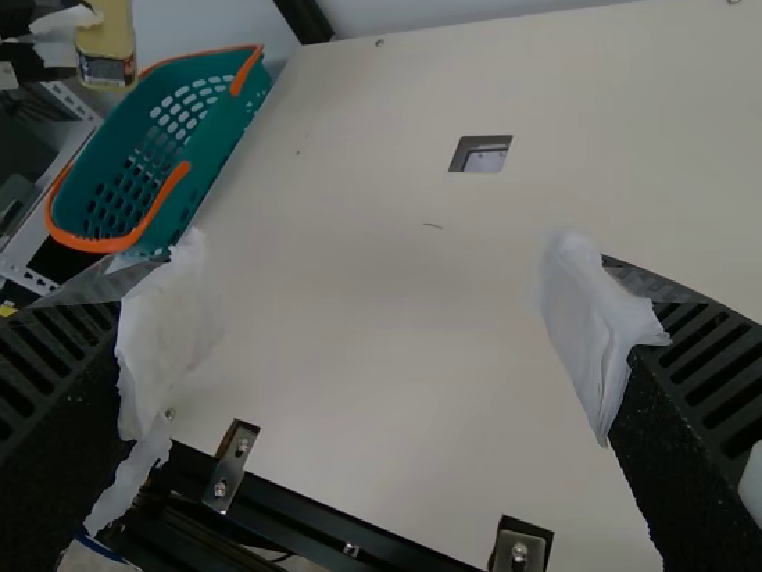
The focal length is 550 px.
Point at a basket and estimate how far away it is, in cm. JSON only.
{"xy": [129, 195], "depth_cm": 90.6}
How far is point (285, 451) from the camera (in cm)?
49.7
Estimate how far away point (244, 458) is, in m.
0.511
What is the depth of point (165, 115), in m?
0.947
